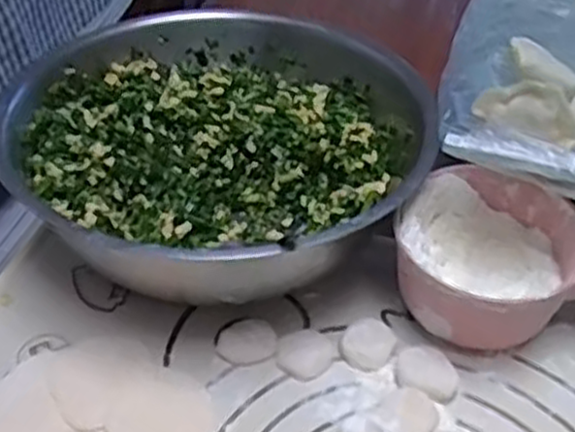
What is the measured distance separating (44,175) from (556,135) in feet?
1.130

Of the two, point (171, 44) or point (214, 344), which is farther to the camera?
point (171, 44)

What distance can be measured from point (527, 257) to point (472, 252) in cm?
3.8

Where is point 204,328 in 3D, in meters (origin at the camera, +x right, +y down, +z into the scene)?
(-0.056, 0.076, 0.521)

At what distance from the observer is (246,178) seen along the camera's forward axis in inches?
23.89

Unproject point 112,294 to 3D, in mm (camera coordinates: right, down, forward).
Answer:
(-122, 55, 535)

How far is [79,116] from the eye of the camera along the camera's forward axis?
0.593 meters

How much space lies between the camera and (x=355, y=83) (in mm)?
636

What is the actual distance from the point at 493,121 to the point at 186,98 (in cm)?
25.6

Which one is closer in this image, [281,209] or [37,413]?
[37,413]

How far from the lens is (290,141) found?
0.600 m

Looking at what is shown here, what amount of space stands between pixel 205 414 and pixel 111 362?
7.6 centimetres

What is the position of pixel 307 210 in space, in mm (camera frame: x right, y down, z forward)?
(15, -4, 597)

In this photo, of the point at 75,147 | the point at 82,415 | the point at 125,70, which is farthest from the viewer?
the point at 125,70

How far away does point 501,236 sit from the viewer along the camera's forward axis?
545 mm

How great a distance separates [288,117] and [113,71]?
5.95 inches

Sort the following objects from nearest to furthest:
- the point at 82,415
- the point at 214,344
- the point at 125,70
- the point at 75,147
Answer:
the point at 82,415, the point at 214,344, the point at 75,147, the point at 125,70

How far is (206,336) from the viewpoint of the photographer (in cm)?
51.6

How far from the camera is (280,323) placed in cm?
52.2

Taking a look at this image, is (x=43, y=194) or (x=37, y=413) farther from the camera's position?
(x=43, y=194)

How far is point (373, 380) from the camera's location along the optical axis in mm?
496

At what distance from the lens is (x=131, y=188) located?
22.85 inches

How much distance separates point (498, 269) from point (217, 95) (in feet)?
0.843
